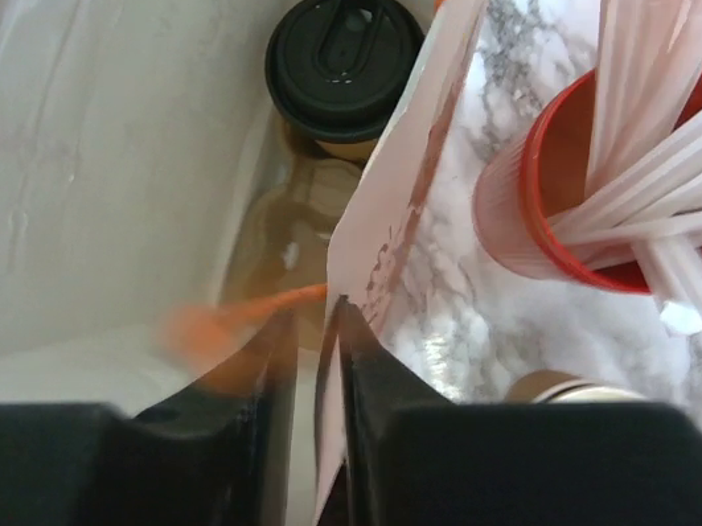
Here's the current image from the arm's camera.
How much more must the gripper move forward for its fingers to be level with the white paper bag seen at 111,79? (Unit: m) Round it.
That'd be 0.11 meters.
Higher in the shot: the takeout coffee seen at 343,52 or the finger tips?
In the shot, the takeout coffee seen at 343,52 appears higher than the finger tips.
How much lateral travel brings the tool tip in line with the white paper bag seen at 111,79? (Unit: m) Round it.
Looks like 0.09 meters to the left.
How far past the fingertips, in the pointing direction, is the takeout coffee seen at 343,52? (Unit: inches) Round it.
7 inches or so.
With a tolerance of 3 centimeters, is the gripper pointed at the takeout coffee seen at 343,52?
Yes.
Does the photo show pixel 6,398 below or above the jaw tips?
In the photo, pixel 6,398 is below the jaw tips.
